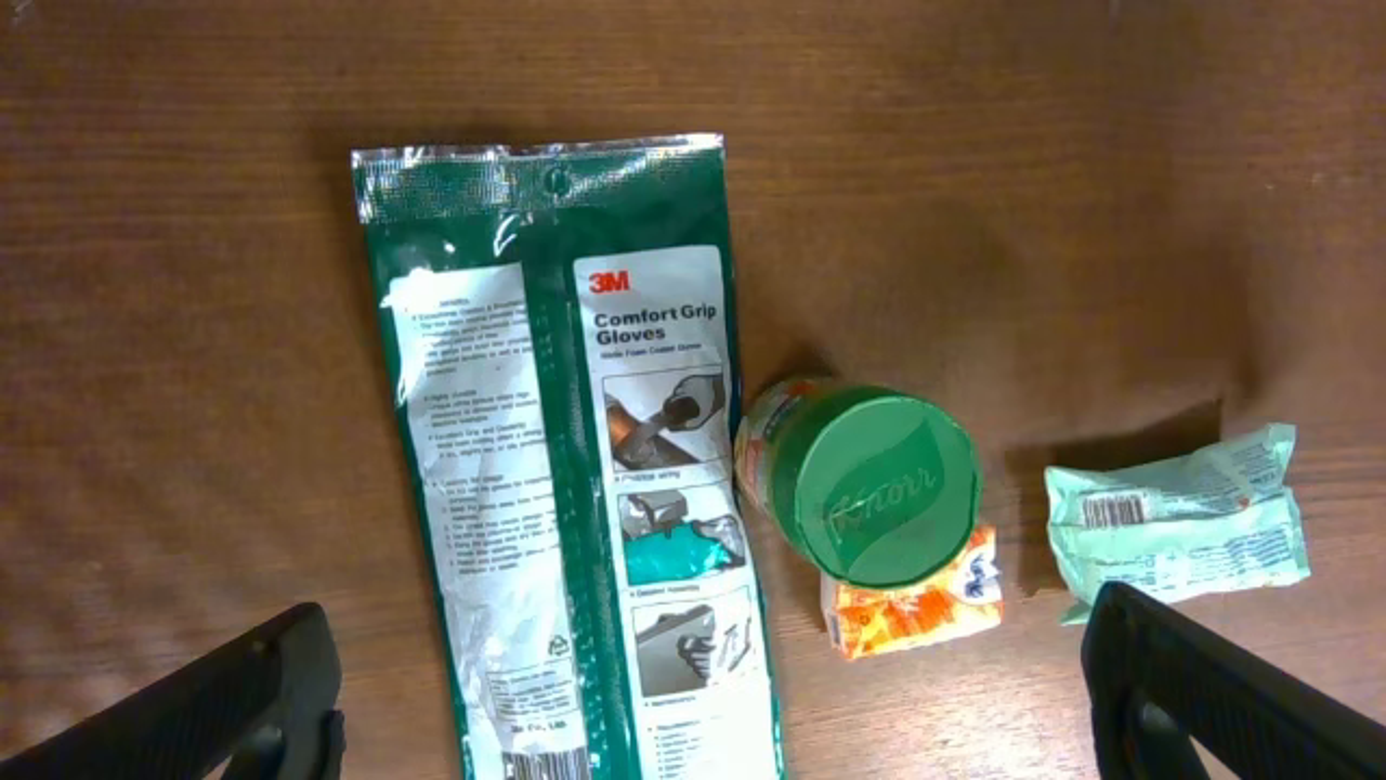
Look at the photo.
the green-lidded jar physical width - 2.4 inches.
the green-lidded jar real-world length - 3.5 inches.
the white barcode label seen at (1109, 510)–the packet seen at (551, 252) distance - 10.3 inches.
